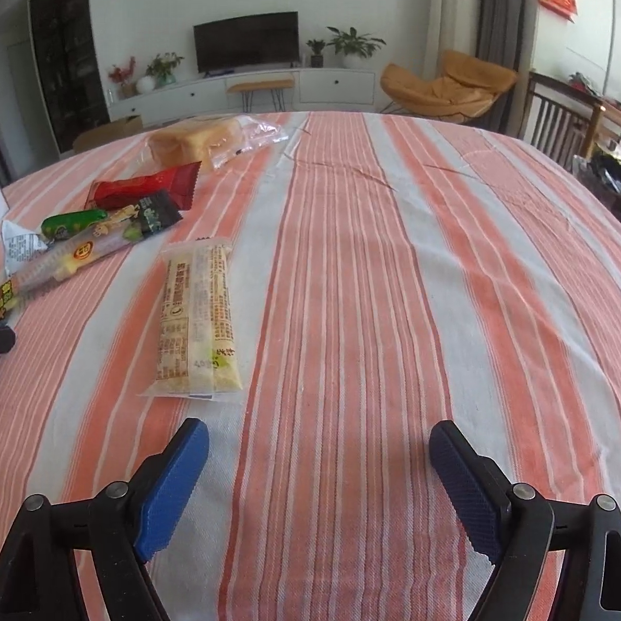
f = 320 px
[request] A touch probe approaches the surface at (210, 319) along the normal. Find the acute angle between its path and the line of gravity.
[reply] 8 degrees
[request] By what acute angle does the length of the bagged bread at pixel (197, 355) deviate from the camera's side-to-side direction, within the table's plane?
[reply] 80 degrees
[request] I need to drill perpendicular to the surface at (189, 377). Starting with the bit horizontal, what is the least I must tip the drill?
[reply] 72 degrees
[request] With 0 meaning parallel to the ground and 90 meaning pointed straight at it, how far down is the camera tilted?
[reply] 48 degrees
